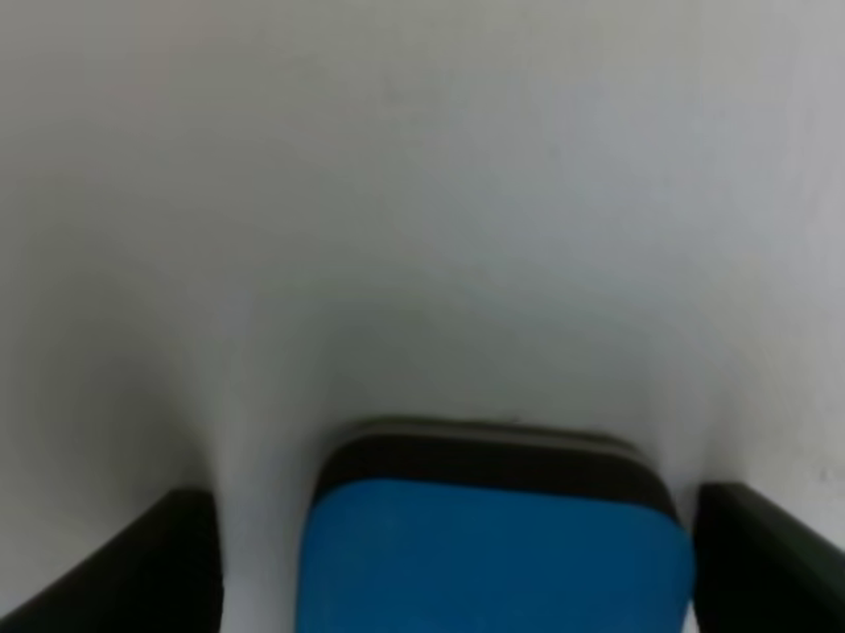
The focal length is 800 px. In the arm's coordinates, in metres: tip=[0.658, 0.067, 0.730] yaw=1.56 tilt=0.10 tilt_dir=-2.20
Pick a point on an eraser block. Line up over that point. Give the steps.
Eraser block: pixel (491, 551)
Going straight down, the gripper lands at: (451, 515)
Gap right in the picture ≈ 0.006 m
Gap up in the picture ≈ 0.011 m (as if seen from straight overhead; perspective puts the point's pixel below the landing spot)
Picture right, in the arm's axes = (cos(yaw), sin(yaw)) = (cos(1.56), sin(1.56)) = (0.011, 1.000)
Picture up, in the arm's axes = (-sin(yaw), cos(yaw)) = (-1.000, 0.011)
Move = gap right · picture right + gap up · picture up = 0.006 · (0.011, 1.000) + 0.011 · (-1.000, 0.011) = (-0.011, 0.006) m
Goal = tip + move = (0.658, 0.067) + (-0.011, 0.006) = (0.647, 0.073) m
Length of the move = √((-0.011)² + 0.006²) = 0.013 m
Lined up before moving (within 0.02 m)? 0.013 < 0.02, so yes
